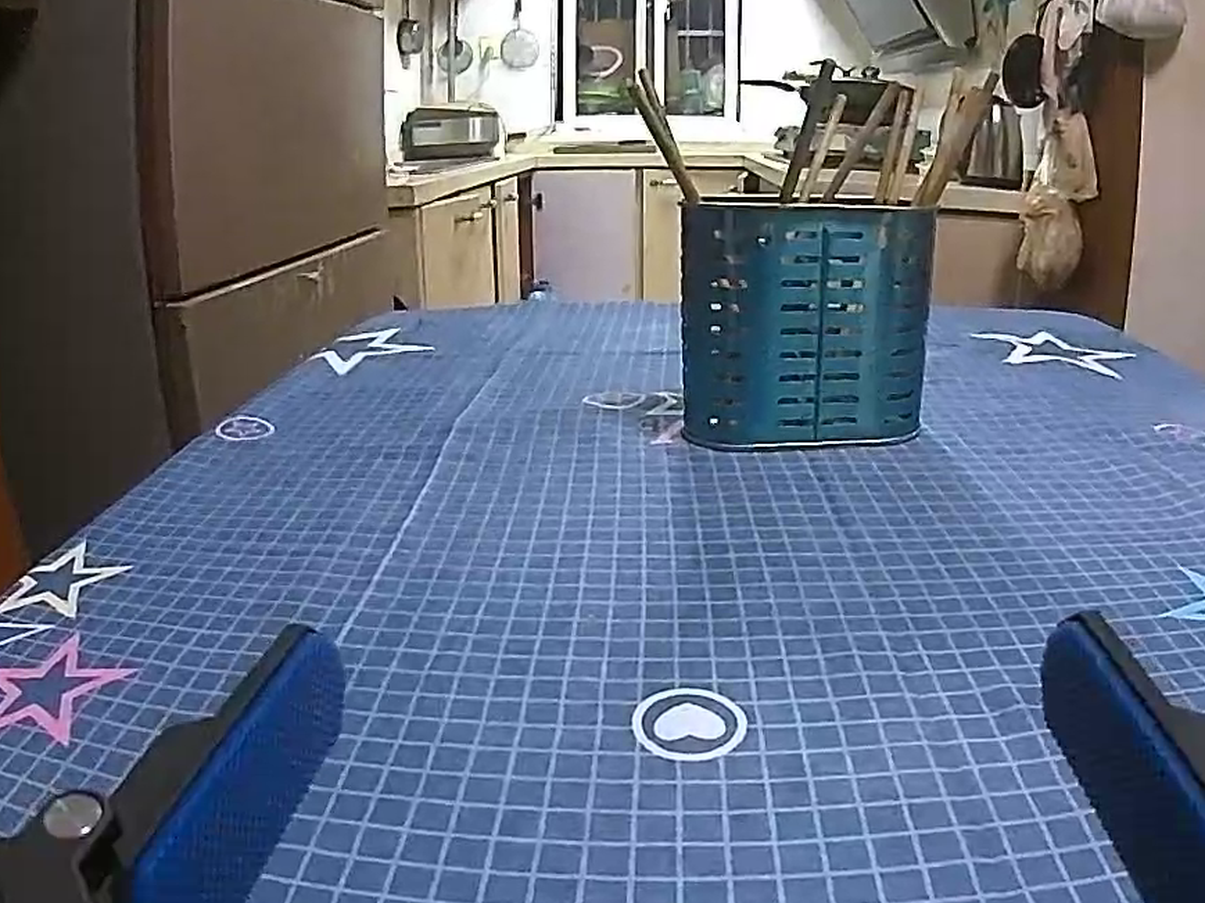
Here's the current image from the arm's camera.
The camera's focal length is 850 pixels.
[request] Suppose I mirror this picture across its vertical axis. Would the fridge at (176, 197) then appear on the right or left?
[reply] right
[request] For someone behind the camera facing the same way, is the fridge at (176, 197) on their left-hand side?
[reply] yes
